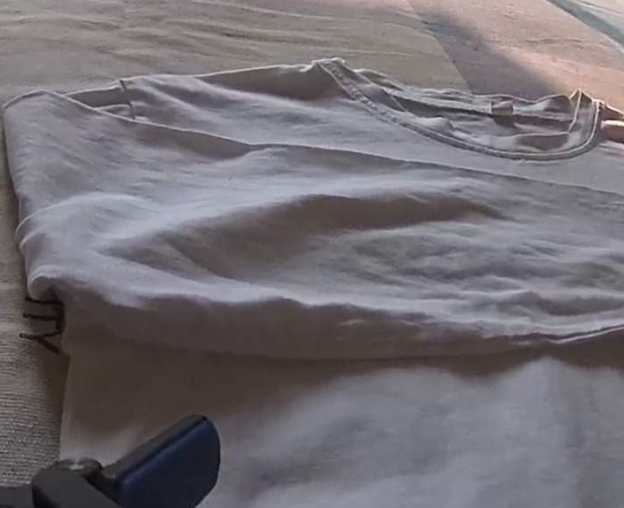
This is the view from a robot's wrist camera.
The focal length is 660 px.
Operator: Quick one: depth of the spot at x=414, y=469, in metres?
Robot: Around 0.200 metres.
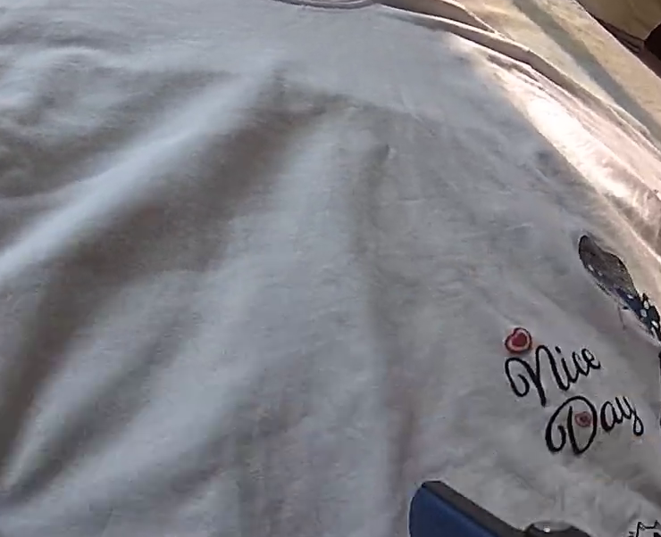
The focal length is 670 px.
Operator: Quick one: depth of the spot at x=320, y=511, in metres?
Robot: Around 0.170 metres.
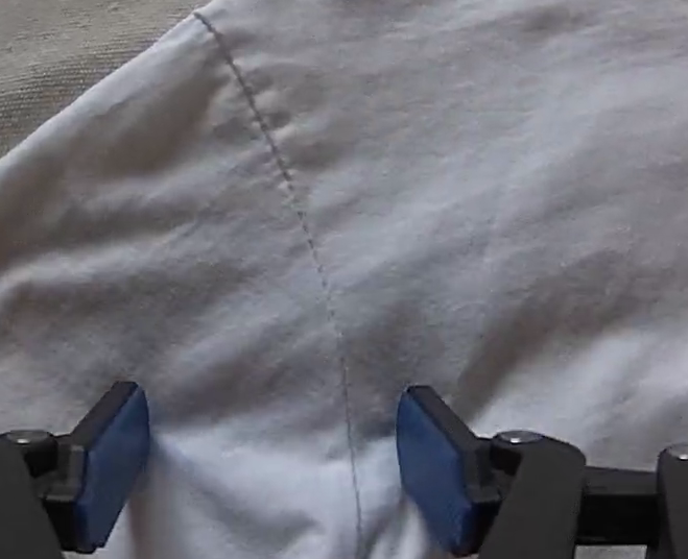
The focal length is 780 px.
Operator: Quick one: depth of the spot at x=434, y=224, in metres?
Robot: Around 0.182 metres.
